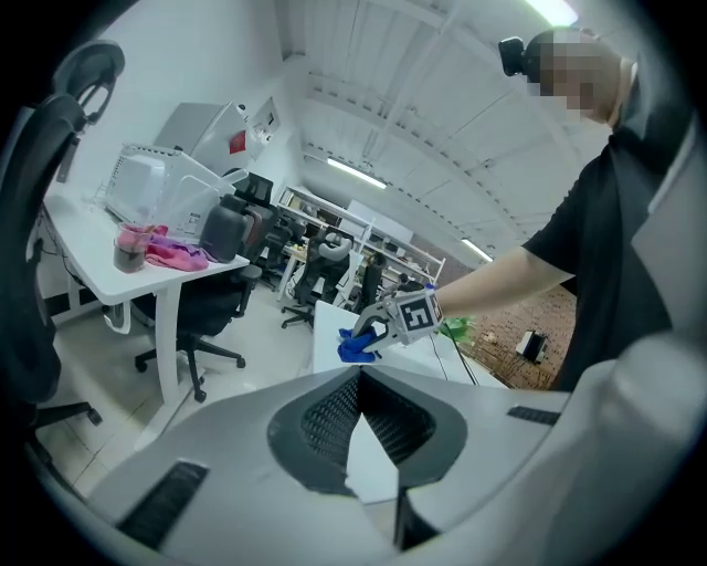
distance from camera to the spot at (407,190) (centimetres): 332
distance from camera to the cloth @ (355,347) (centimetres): 35
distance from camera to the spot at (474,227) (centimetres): 327
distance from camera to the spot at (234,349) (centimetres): 106
